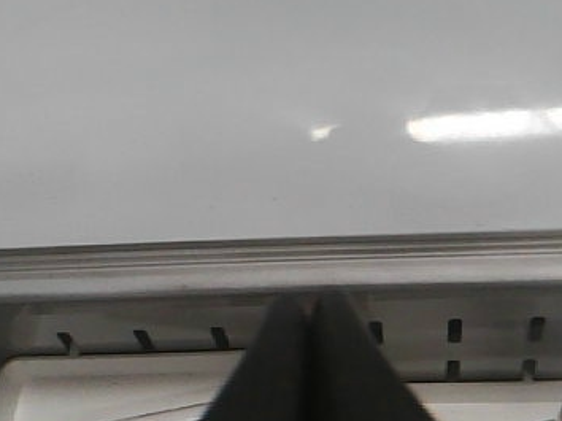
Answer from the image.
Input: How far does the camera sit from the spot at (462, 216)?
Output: 26.6 centimeters.
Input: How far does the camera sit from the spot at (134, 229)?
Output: 28.3 centimeters.
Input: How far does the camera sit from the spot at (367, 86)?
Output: 26.5 centimeters.
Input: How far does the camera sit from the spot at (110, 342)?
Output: 41.4 centimeters.
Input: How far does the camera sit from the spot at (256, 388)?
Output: 8.7 centimeters.
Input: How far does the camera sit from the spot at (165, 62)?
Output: 27.3 centimeters.
